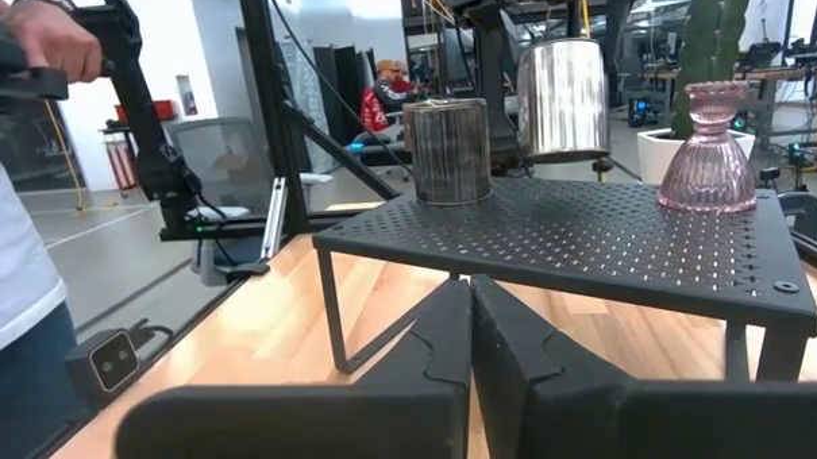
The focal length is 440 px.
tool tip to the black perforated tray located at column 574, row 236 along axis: 18.6 cm
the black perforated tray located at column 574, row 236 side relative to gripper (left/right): Right
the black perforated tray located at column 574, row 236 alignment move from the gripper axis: 9.0 cm to the right, 6.3 cm down
